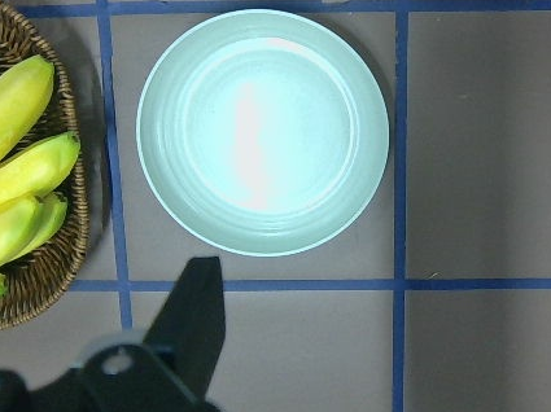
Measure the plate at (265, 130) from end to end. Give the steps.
Real span ≈ 19.8 cm
Edges: (136, 132), (388, 132)
Span in the image = 388 - 136 = 252 px
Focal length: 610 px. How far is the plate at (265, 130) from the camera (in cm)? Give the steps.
Depth = focal length · real span / span in the image = 610 · 19.8 / 252 = 47.9 cm
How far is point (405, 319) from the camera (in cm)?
53.2
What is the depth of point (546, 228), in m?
0.52
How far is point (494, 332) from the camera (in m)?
0.53
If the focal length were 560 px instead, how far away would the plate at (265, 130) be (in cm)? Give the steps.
Depth = focal length · real span / span in the image = 560 · 19.8 / 252 = 44.0 cm
